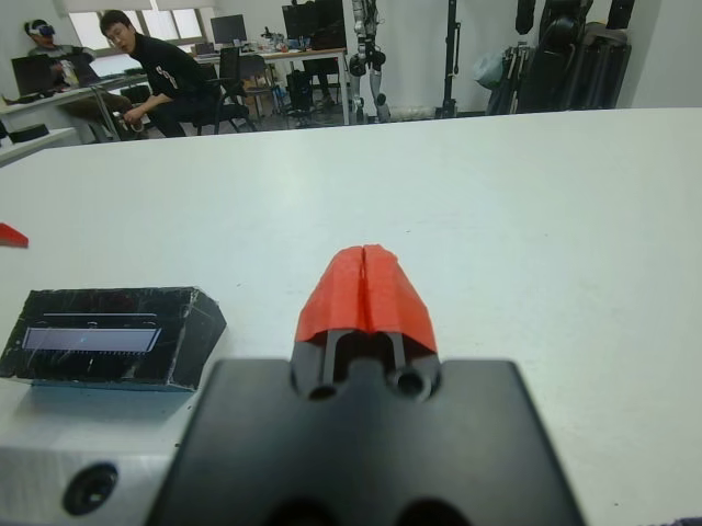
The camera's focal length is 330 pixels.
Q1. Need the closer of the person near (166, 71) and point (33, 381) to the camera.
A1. point (33, 381)

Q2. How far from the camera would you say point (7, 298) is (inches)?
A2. approx. 10 in

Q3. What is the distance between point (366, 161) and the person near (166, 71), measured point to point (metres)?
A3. approx. 2.48 m

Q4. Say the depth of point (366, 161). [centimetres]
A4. approx. 43 cm

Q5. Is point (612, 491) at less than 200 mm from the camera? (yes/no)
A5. yes

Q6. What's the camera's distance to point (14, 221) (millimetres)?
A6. approx. 396 mm

